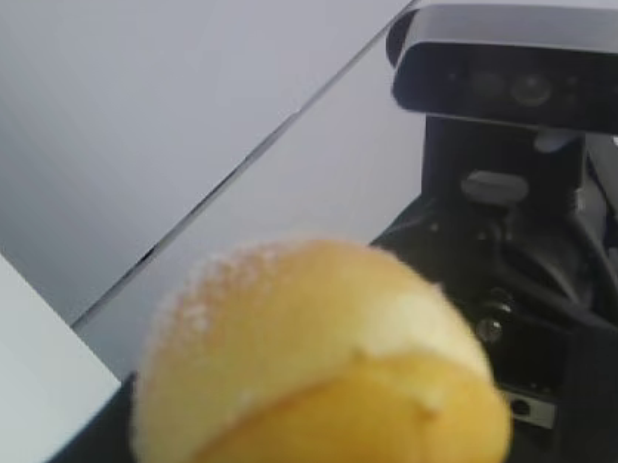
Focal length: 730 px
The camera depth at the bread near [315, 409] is 66 mm.
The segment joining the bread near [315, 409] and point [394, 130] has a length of 851 mm.
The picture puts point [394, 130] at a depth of 899 mm.
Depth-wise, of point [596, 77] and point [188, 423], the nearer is point [188, 423].
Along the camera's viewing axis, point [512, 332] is 194 mm out.
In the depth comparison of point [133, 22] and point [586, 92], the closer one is point [586, 92].
